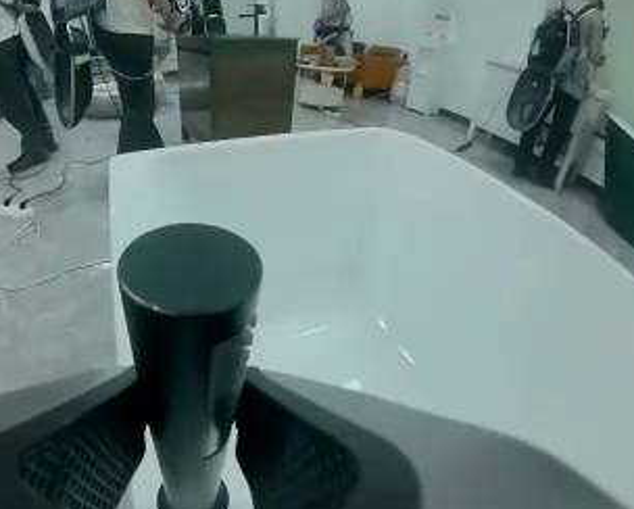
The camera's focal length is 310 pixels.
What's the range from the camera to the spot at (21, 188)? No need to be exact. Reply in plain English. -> Estimated at 126 cm.
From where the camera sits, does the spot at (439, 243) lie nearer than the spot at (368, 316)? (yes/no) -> yes
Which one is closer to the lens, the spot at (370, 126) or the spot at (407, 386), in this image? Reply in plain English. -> That would be the spot at (407, 386).
